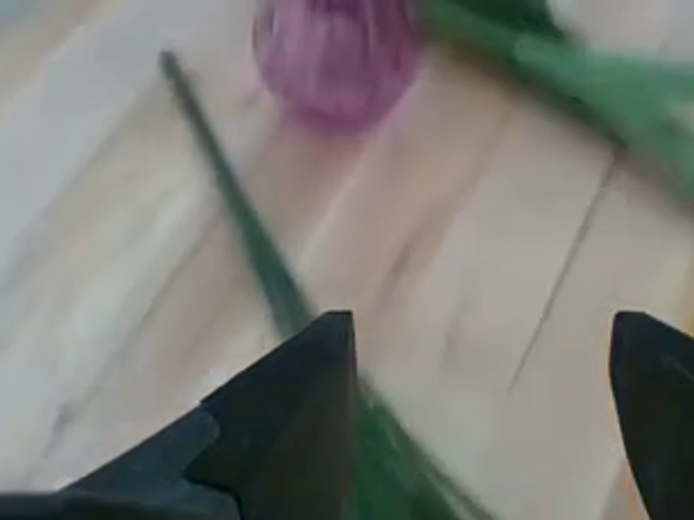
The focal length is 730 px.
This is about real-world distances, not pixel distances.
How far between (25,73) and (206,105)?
0.07 metres

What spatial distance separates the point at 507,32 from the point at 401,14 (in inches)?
2.44

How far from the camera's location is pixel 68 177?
0.28 meters

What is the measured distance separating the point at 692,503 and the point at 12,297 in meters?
0.24

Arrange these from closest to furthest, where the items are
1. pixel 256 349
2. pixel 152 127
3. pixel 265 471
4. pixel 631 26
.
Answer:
pixel 265 471 < pixel 256 349 < pixel 152 127 < pixel 631 26

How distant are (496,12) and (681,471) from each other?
0.810ft

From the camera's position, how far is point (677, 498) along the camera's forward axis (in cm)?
8.3

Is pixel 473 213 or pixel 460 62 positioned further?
pixel 460 62

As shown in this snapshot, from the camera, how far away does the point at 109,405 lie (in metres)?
0.24

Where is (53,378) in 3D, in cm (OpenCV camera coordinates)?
(-9.4, 3.8, 24.8)

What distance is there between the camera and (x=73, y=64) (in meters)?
0.30

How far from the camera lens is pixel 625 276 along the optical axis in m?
0.27

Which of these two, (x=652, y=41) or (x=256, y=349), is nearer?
(x=256, y=349)

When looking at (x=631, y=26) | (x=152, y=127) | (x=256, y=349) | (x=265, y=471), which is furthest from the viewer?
(x=631, y=26)

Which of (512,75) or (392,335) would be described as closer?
(392,335)

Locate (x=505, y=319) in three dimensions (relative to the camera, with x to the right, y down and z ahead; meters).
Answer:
(0.057, 0.021, 0.258)

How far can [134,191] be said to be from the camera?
0.907ft

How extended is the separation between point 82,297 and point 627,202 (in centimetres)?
20.4

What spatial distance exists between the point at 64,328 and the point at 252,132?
0.10 meters

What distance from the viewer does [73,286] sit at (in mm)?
261

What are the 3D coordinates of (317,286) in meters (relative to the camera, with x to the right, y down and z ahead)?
(-0.010, 0.009, 0.262)

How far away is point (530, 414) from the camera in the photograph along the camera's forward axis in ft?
0.80

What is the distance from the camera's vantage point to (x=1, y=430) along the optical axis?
0.24 m
